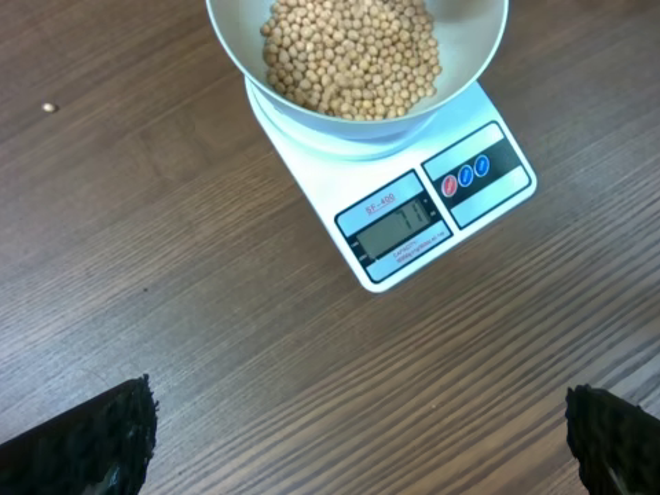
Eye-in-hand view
Operator: Looking at this photo, what's the depth of pixel (574, 308)?
A) 7.5 centimeters
B) 32.2 centimeters
C) 66.7 centimeters
D) 15.5 centimeters
Robot: B
Operator: what depth is pixel (334, 193) at
A) 30.8 centimeters
B) 9.3 centimeters
C) 20.7 centimeters
D) 13.8 centimeters
Robot: A
Operator: what is distance of pixel (491, 325) to the camera
A) 32.0 centimeters
B) 55.8 centimeters
Robot: A
Operator: Find the depth of pixel (604, 380).
A) 20.2 centimeters
B) 31.5 centimeters
C) 13.0 centimeters
D) 8.3 centimeters
Robot: B
Operator: does pixel (176, 337) sit closer to the lens than pixel (279, 101) does
A) Yes
B) No
Robot: B
